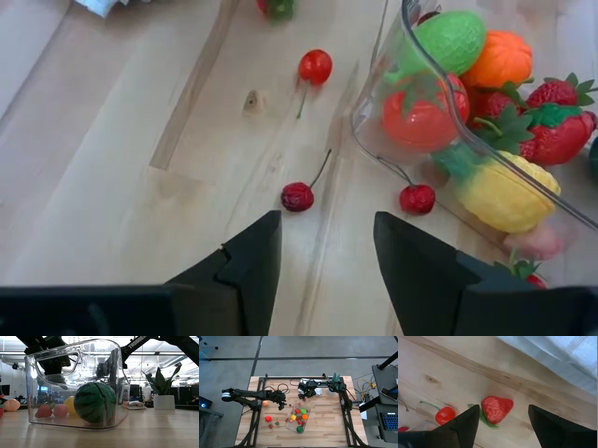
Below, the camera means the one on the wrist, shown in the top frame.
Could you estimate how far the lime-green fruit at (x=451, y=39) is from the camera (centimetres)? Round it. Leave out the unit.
21
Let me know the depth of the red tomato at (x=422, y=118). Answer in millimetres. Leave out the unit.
199
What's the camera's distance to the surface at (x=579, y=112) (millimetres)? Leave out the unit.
224
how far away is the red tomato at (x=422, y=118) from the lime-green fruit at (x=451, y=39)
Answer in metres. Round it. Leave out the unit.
0.07
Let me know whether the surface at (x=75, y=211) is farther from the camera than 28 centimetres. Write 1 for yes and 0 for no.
0
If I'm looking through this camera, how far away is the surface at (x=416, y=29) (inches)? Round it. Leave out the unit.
9
